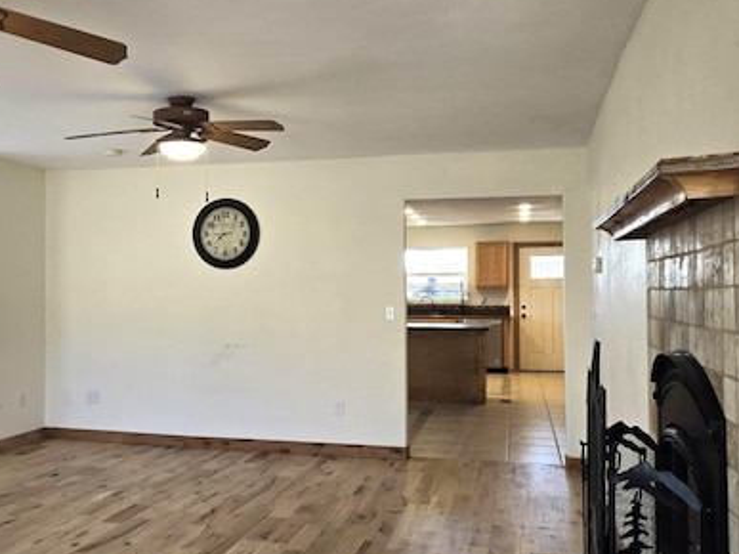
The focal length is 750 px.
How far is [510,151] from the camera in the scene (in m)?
6.11

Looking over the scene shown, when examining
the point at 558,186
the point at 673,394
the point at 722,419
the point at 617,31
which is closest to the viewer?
the point at 722,419

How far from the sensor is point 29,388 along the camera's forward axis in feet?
21.2

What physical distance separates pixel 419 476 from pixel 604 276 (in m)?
2.15

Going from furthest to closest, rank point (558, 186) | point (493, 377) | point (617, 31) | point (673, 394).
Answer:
point (493, 377) → point (558, 186) → point (617, 31) → point (673, 394)

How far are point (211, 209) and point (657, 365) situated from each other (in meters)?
4.77

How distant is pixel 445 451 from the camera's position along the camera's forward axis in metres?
6.39

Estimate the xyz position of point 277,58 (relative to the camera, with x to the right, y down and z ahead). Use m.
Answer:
(-0.44, -1.04, 3.54)

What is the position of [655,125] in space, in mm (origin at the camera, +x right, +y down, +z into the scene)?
(994, -534, 2779)

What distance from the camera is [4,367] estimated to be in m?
6.08

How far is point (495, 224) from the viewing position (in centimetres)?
1237

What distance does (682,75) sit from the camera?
7.65 ft

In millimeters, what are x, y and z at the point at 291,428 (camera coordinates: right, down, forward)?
(-674, 1291, 6313)

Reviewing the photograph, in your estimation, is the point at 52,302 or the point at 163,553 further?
the point at 52,302

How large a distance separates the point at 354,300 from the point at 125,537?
2867 millimetres

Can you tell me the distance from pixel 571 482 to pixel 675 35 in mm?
3841

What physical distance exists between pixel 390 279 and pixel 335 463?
5.06ft

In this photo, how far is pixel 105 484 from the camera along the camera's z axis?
16.7ft

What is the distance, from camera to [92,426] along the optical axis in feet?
21.9

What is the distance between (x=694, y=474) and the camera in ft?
6.46

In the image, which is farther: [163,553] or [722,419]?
[163,553]

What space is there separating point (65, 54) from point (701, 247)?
2.76 m
